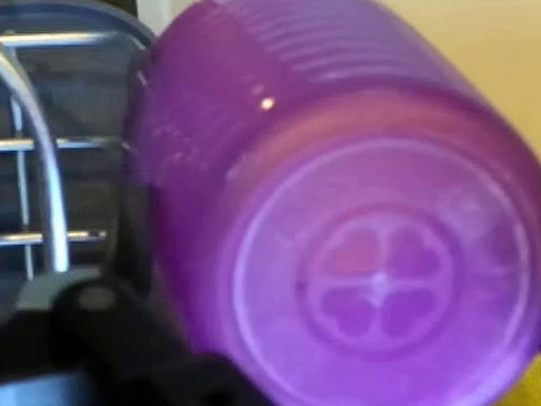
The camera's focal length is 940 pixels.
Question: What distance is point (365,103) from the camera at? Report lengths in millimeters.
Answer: 140

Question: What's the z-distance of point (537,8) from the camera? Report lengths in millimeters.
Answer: 576

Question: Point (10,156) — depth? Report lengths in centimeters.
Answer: 28.5

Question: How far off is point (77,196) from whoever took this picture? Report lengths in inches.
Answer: 12.1

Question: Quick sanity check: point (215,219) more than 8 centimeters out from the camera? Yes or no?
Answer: Yes

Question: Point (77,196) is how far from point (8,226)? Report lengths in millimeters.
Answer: 26

